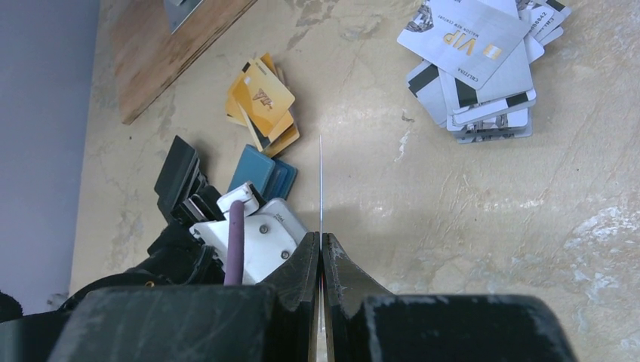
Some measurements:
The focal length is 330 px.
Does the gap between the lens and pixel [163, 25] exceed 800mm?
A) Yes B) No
B) No
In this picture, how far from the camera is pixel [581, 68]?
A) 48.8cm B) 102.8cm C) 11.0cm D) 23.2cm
D) 23.2cm
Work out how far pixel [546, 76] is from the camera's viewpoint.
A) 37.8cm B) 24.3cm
B) 24.3cm
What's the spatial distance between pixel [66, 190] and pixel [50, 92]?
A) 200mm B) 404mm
A) 200mm
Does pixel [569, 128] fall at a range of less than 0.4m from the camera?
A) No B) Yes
B) Yes
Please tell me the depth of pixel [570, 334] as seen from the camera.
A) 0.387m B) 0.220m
B) 0.220m
